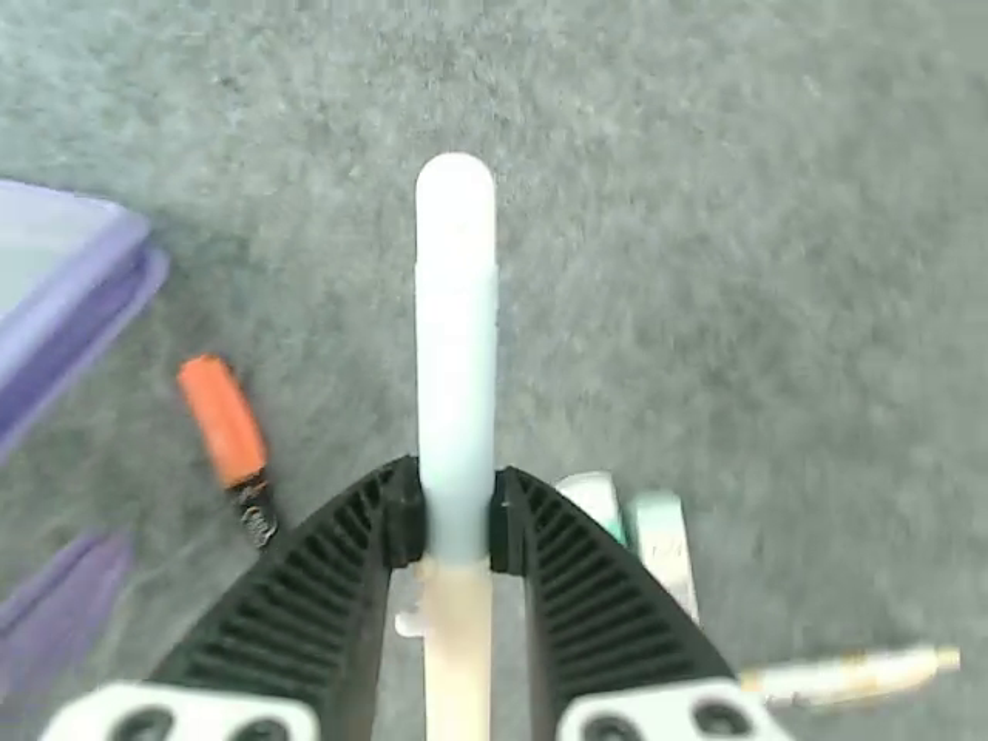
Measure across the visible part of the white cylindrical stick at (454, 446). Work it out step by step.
Physical size ≈ 1.3 cm
Edge pixels: (419, 446), (493, 446)
Size in the image = 493 - 419 = 74 px
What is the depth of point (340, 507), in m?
0.114
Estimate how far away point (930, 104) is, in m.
0.242
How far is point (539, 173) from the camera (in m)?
0.231
